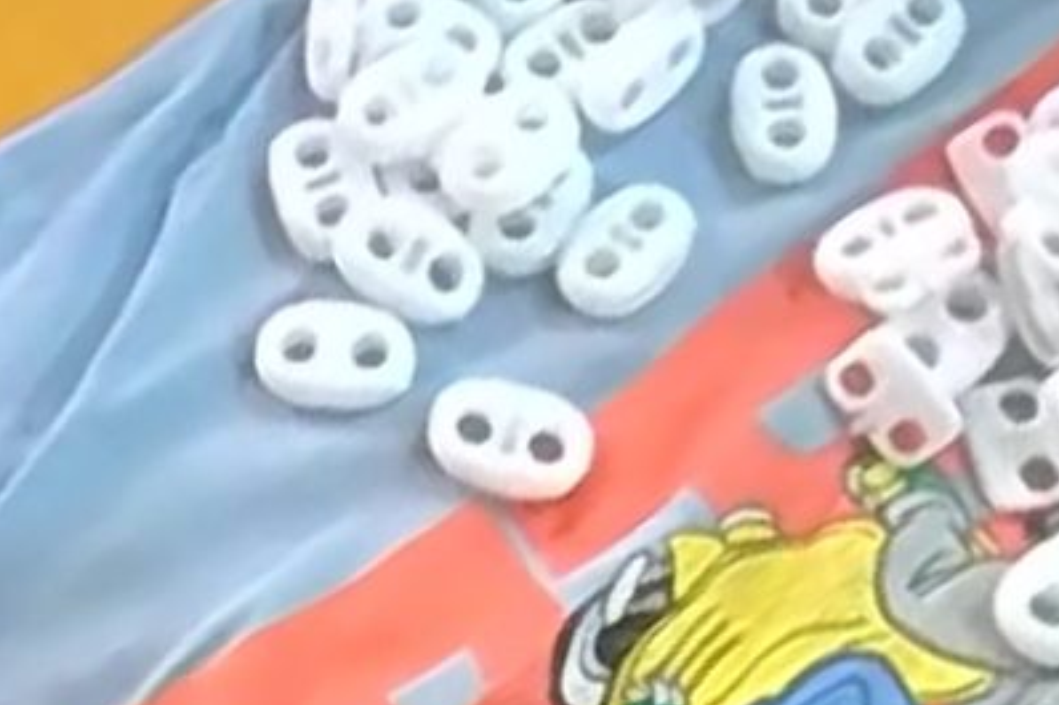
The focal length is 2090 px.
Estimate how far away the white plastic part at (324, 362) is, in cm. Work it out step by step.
Opposite edges: (252, 355), (416, 355)
True size ≈ 2.3 cm
Apparent size = 416 − 252 = 164 px
Distance = focal length × true size / apparent size = 2090 × 2.3 / 164 = 29.3 cm
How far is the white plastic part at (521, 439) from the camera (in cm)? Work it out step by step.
Opposite edges: (426, 439), (596, 439)
True size ≈ 2.4 cm
Apparent size = 596 − 426 = 170 px
Distance = focal length × true size / apparent size = 2090 × 2.4 / 170 = 29.5 cm
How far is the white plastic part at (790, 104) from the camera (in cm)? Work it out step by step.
Opposite edges: (783, 43), (783, 185)
True size ≈ 2.1 cm
Apparent size = 185 − 43 = 142 px
Distance = focal length × true size / apparent size = 2090 × 2.1 / 142 = 30.9 cm
